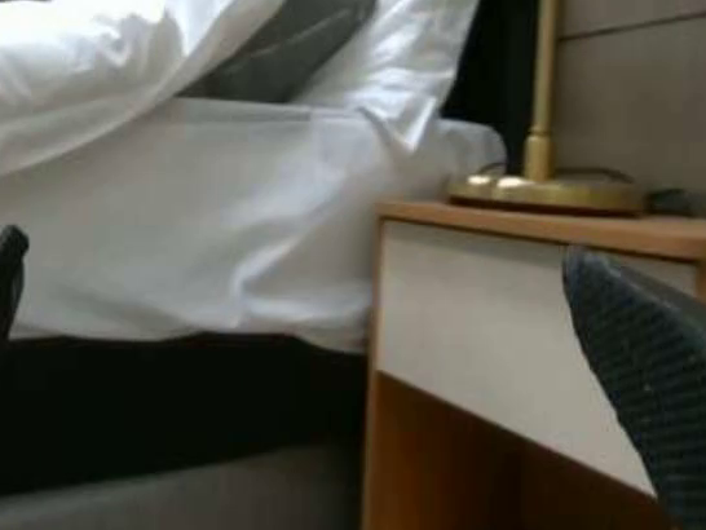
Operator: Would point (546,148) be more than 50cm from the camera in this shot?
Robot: Yes
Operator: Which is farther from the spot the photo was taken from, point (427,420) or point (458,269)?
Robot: Point (427,420)
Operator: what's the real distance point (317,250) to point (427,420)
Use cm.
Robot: Approximately 22.7cm
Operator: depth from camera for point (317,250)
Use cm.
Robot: Approximately 72.9cm
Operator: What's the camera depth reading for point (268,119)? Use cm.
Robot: Approximately 71.7cm
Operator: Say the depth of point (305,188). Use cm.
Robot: Approximately 72.4cm
